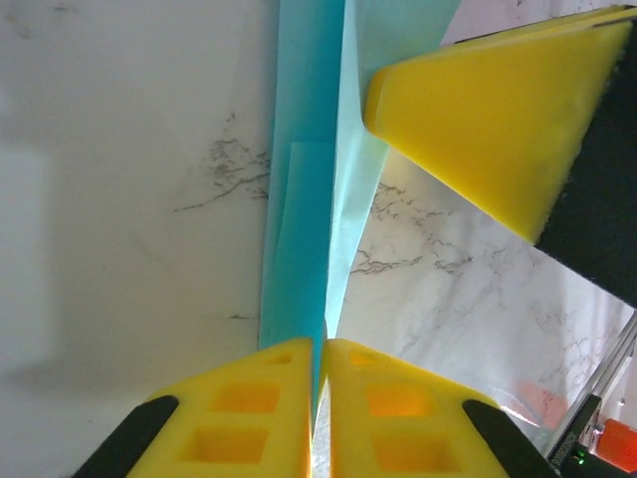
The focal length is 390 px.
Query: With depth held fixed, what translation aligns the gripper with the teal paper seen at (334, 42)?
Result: Right 0.003 meters and up 0.068 meters.
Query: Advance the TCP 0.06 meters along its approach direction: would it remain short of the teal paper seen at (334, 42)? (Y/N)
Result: N.
